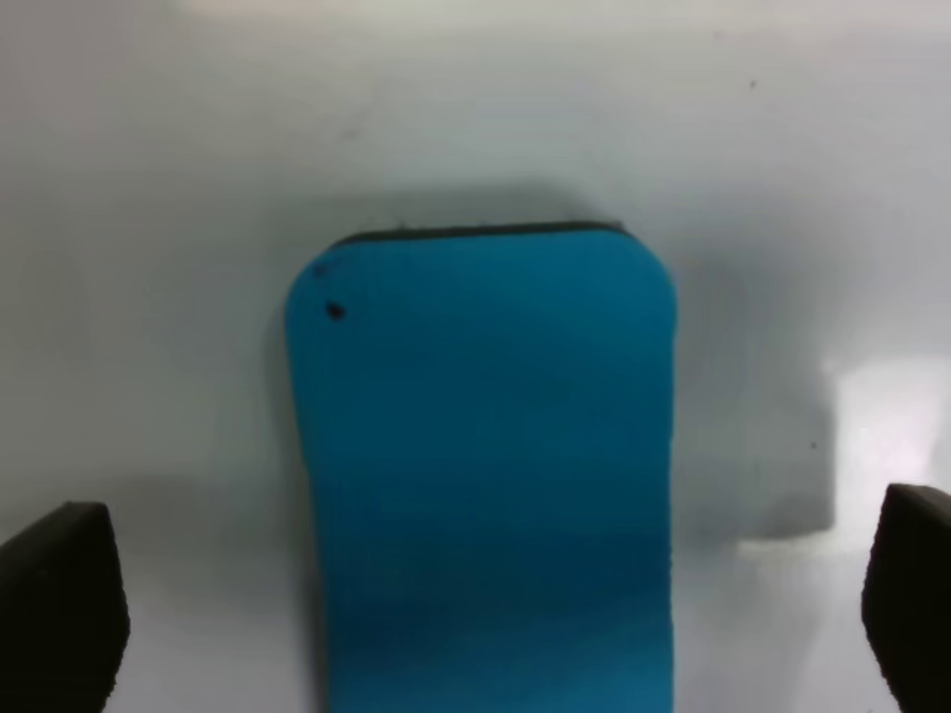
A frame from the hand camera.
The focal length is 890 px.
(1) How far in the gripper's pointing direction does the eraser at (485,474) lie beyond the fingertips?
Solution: 1.5cm
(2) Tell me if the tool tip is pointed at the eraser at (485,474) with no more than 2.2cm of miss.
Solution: Yes
